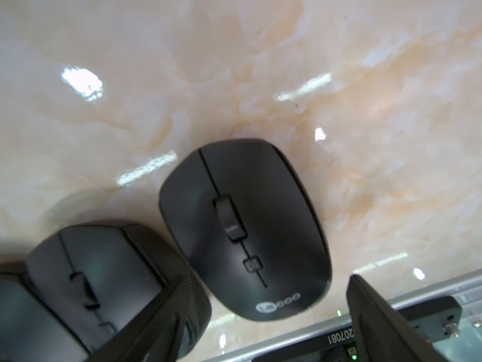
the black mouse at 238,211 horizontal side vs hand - Left.
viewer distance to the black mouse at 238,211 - 7.0 centimeters.
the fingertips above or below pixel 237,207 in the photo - Below.
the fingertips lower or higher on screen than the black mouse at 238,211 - Lower.
